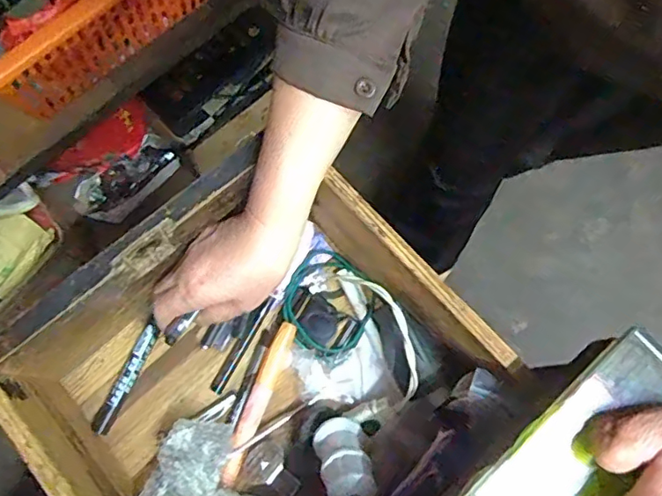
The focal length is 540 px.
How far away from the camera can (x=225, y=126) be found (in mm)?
1027

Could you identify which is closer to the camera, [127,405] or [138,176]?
[127,405]

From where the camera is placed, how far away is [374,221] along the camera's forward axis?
0.395 m

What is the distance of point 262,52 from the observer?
0.952 meters

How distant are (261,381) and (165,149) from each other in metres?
0.772

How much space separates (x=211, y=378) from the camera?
0.467 m

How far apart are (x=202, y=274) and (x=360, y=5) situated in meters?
0.209

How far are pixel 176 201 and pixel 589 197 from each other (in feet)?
3.450

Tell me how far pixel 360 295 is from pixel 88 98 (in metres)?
0.482

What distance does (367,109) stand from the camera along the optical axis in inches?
13.67

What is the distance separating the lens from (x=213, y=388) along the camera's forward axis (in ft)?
1.504

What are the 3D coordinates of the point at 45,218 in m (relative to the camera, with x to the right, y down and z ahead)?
(-0.464, -0.048, 0.852)

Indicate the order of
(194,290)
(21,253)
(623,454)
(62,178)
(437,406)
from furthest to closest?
(62,178) > (21,253) > (437,406) > (194,290) > (623,454)

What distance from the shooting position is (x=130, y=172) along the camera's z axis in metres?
1.080

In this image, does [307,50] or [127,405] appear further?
[127,405]

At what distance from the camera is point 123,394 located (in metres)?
0.450

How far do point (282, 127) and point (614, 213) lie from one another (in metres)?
1.028

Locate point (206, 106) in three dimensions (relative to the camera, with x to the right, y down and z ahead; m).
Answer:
(-0.220, -0.249, 0.938)

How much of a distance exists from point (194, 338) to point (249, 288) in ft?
0.385

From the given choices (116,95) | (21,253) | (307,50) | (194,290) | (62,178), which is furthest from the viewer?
(62,178)

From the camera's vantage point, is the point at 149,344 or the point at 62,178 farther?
the point at 62,178

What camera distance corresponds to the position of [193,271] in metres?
0.391

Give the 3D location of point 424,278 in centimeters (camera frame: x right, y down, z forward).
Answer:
(6.6, 2.2, 38.6)
